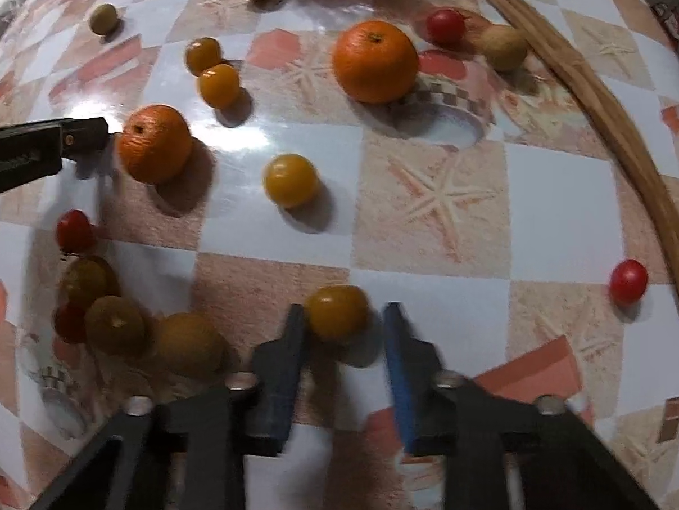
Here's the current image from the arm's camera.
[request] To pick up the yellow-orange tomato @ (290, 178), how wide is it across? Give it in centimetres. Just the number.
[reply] 2.1
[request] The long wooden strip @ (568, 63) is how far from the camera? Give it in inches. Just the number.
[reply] 5.6
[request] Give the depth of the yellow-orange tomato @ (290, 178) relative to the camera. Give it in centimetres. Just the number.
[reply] 12.7
